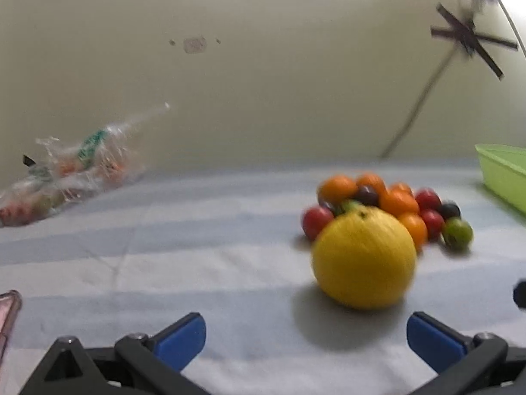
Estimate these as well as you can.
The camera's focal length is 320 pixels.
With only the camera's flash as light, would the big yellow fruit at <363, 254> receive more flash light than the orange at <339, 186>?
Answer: yes
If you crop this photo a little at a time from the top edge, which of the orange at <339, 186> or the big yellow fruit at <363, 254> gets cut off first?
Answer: the orange
